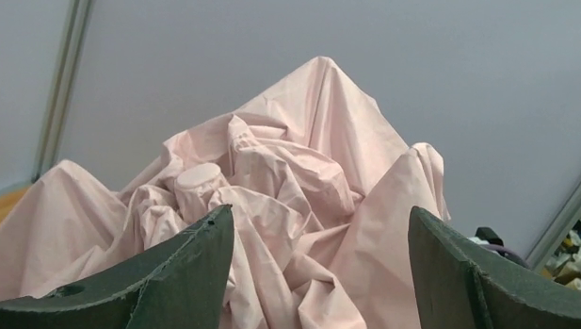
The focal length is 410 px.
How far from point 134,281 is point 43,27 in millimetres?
880

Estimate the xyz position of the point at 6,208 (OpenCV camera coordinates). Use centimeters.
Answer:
(-54.1, 8.5, 81.8)

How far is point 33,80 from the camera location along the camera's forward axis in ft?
2.740

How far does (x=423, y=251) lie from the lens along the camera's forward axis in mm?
125

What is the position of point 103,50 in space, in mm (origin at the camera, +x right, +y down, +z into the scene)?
(-383, -235, 868)

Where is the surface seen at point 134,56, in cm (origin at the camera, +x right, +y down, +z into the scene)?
(-31.5, -22.0, 85.3)

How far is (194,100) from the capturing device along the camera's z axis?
2.772 feet

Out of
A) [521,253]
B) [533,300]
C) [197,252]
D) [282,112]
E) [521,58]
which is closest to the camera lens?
[533,300]

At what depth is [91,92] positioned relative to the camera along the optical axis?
0.901 meters

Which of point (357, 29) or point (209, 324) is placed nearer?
point (209, 324)

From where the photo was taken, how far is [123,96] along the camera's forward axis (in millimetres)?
885

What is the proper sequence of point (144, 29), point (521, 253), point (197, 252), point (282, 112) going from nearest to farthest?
point (197, 252), point (282, 112), point (521, 253), point (144, 29)

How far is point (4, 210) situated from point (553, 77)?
1028mm

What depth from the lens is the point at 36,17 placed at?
77.4 cm

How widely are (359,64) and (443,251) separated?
66.9cm

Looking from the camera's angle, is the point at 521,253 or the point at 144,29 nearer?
the point at 521,253

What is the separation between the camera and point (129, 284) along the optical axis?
0.081 m

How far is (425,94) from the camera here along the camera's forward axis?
717 mm

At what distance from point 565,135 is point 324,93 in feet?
1.825

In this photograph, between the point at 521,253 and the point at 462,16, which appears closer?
the point at 462,16

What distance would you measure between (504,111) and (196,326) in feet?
2.358

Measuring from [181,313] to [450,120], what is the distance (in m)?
0.707

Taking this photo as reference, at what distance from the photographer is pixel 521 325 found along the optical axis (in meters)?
0.063
